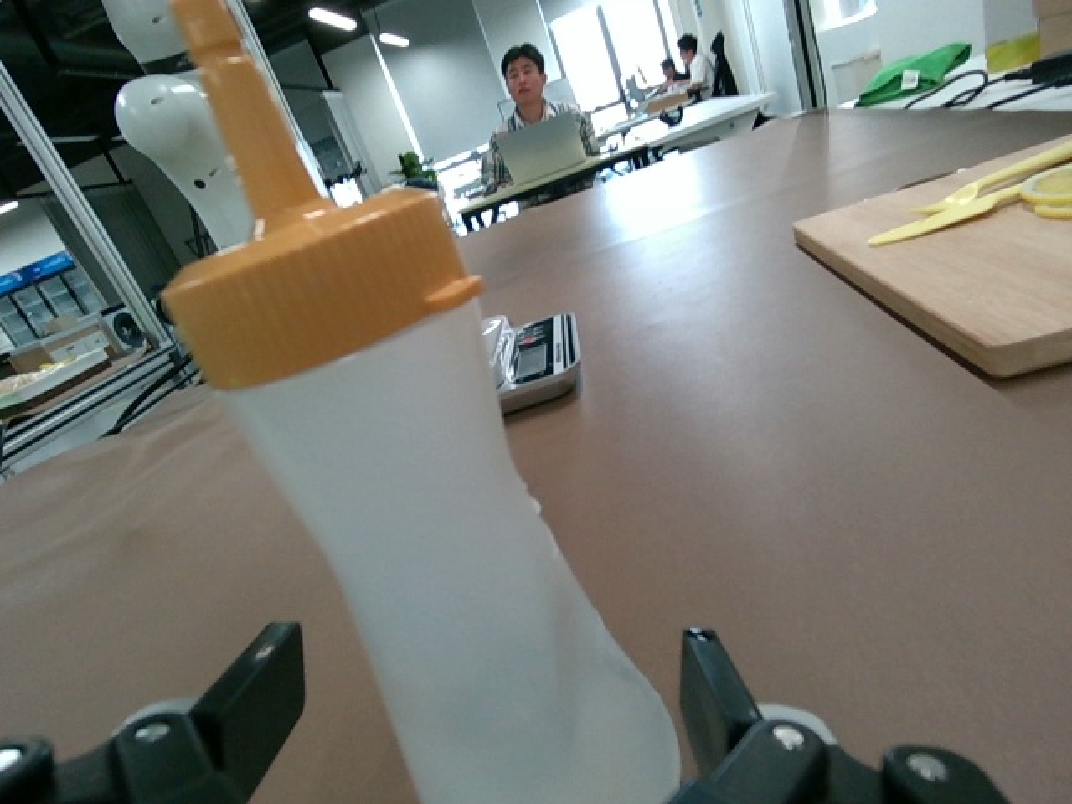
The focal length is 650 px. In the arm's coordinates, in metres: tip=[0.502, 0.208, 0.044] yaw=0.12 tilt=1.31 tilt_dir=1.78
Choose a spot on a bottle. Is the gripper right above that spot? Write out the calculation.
Bottle: pixel (332, 327)
Where the gripper would land: (497, 641)
Gap right in the image: about 0.011 m, ignoring height (the point only appears left of the landing spot because of the viewpoint)
Gap up in the image: about -0.029 m, ignoring height (the point only appears above the landing spot because of the viewpoint)
Image right, in the arm's axes = (cos(yaw), sin(yaw)) = (cos(0.12), sin(0.12)) = (0.993, 0.120)
Image up, in the arm's axes = (-sin(yaw), cos(yaw)) = (-0.120, 0.993)
Move = gap right * image right + gap up * image up = 0.011 * (0.993, 0.120) + (-0.029) * (-0.120, 0.993) = (0.014, -0.027) m
Target = tip + move = (0.502, 0.208) + (0.014, -0.027) = (0.516, 0.181) m
Distance to move = sqrt(0.014^2 + (-0.027)^2) = 0.030 m
Lined up (within 0.02 m)? 0.030 >= 0.02, so no
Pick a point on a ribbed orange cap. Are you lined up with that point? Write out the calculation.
Ribbed orange cap: pixel (325, 280)
Where the gripper would land: (497, 641)
Gap right in the image: about 0.013 m, ignoring height (the point only appears left of the landing spot because of the viewpoint)
Gap up in the image: about -0.029 m, ignoring height (the point only appears above the landing spot because of the viewpoint)
Image right, in the arm's axes = (cos(yaw), sin(yaw)) = (cos(0.12), sin(0.12)) = (0.993, 0.120)
Image up, in the arm's axes = (-sin(yaw), cos(yaw)) = (-0.120, 0.993)
Move = gap right * image right + gap up * image up = 0.013 * (0.993, 0.120) + (-0.029) * (-0.120, 0.993) = (0.016, -0.027) m
Target = tip + move = (0.502, 0.208) + (0.016, -0.027) = (0.518, 0.181) m
Distance to move = sqrt(0.016^2 + (-0.027)^2) = 0.031 m
Lined up (within 0.02 m)? 0.031 >= 0.02, so no
